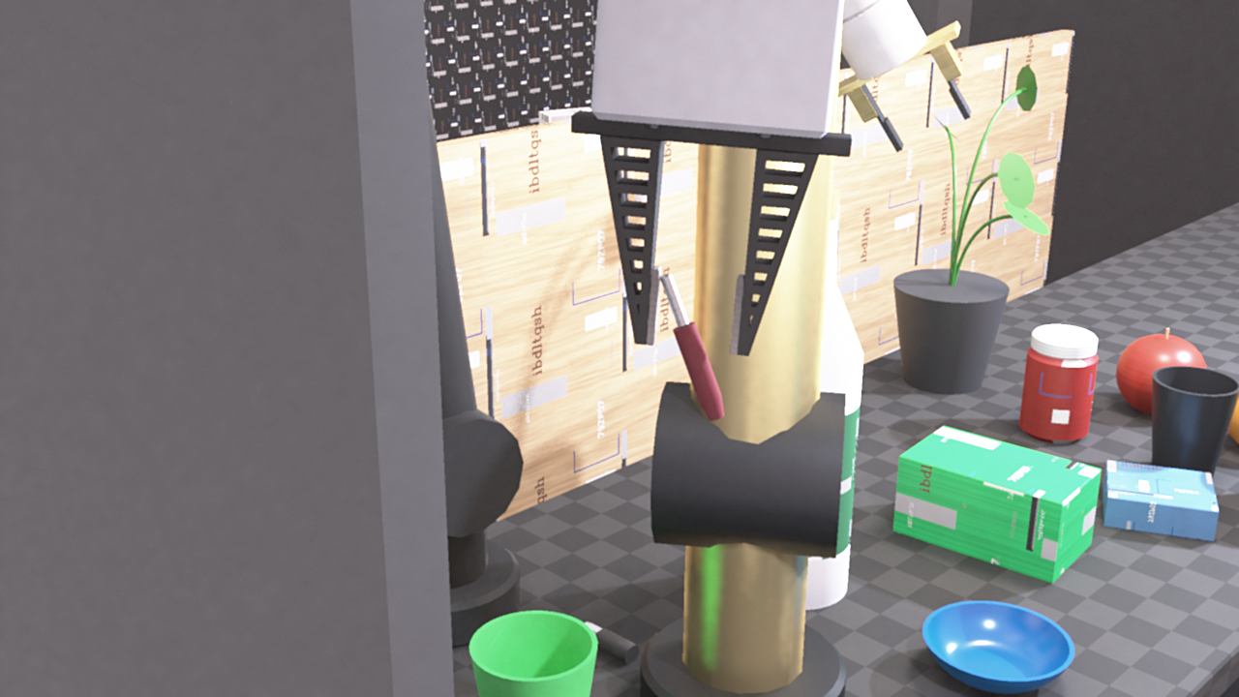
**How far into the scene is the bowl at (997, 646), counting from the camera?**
0.941 meters

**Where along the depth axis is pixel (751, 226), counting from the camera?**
0.426 meters

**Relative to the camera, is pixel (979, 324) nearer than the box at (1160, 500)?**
No

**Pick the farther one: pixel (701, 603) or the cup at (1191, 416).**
The cup at (1191, 416)

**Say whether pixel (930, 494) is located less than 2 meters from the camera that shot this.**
Yes

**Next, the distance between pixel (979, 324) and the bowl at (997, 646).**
0.475 meters

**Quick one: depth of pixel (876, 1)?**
1.091 meters

